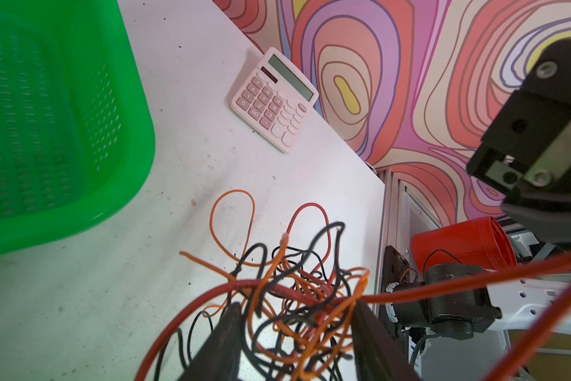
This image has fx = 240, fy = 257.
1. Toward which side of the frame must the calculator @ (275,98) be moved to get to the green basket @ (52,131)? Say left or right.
Left
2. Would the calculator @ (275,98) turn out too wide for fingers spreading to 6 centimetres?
Yes
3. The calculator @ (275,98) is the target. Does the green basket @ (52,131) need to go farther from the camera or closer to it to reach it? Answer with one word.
Farther
